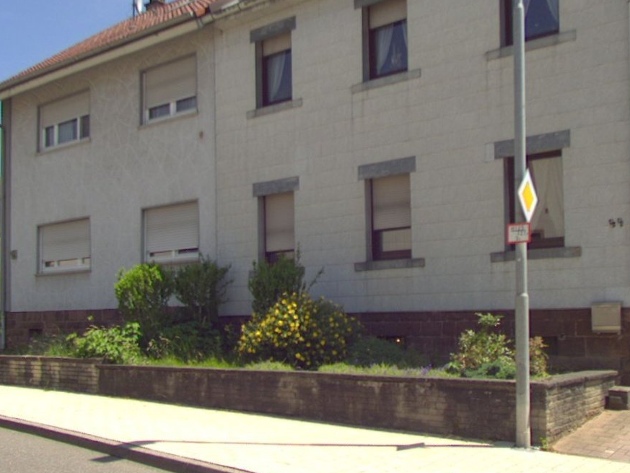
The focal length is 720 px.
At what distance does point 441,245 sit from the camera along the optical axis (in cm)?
1170

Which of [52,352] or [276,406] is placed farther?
[52,352]

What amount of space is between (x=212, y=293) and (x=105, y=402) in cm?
366

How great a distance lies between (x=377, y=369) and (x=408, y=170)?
410 centimetres

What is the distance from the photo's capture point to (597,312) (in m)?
10.1

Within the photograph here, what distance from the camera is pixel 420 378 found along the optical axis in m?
8.22

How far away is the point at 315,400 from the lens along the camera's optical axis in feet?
29.6

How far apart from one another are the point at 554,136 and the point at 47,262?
12.9 m

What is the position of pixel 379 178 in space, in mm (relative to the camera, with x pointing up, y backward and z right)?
(971, -12779, 1130)

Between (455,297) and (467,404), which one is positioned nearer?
(467,404)

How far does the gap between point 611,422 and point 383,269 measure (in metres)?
4.80

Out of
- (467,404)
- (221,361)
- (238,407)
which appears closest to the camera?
(467,404)

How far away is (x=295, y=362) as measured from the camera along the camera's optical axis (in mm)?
10559

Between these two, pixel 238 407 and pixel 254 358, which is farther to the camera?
pixel 254 358

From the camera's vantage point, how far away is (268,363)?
10388 mm

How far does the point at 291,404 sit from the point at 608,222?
16.7 ft

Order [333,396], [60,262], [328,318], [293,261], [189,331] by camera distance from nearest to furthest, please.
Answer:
[333,396] < [328,318] < [293,261] < [189,331] < [60,262]

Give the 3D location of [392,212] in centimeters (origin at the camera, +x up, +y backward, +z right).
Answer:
(38, -1256, 133)

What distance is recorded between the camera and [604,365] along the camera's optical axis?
1009 cm

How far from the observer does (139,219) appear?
53.1ft

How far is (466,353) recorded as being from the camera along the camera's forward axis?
9630 millimetres

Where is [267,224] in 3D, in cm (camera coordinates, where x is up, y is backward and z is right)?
(21, -1416, -93)

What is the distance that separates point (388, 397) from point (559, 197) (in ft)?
15.6
